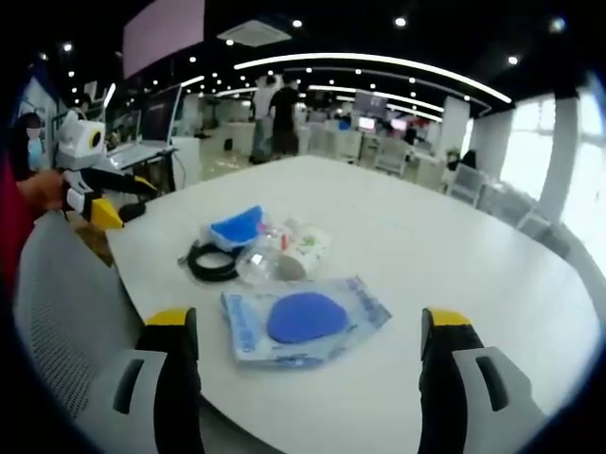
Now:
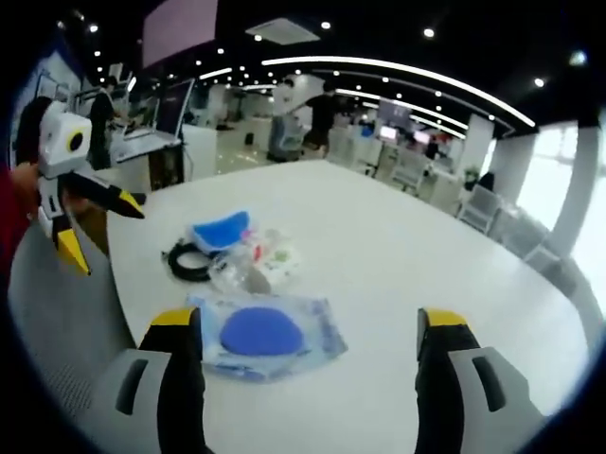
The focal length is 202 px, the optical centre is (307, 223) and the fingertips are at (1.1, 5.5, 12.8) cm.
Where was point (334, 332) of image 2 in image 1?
[375, 303]
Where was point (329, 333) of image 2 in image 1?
[371, 305]
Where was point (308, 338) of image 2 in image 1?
[351, 314]
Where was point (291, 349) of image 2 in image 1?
[337, 328]
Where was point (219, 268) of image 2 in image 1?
[245, 262]
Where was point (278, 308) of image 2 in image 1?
[318, 292]
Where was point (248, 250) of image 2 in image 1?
[274, 240]
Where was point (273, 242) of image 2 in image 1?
[294, 230]
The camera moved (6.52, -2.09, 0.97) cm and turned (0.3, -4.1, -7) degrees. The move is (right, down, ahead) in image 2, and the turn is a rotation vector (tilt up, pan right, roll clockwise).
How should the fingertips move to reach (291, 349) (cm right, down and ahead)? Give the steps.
Match in image 1: (337, 328)
Lens distortion: too large to triangulate
Depth ~ 22.9 cm
Right of the camera ~ -2.1 cm
Down from the camera ~ 16.8 cm
From the fingertips = (right, down, depth) - fingertips = (-2.1, 16.8, 22.9) - (1.1, 5.5, 12.8) = (-3.2, 11.3, 10.1) cm
Would closing now pinch that exact spot? no
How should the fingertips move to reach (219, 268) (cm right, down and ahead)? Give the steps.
Match in image 1: (245, 262)
Lens distortion: too large to triangulate
Depth ~ 30.7 cm
Right of the camera ~ -14.7 cm
Down from the camera ~ 7.5 cm
From the fingertips = (right, down, depth) - fingertips = (-14.7, 7.5, 30.7) - (1.1, 5.5, 12.8) = (-15.8, 2.0, 17.9) cm
Would closing now pinch that exact spot? no
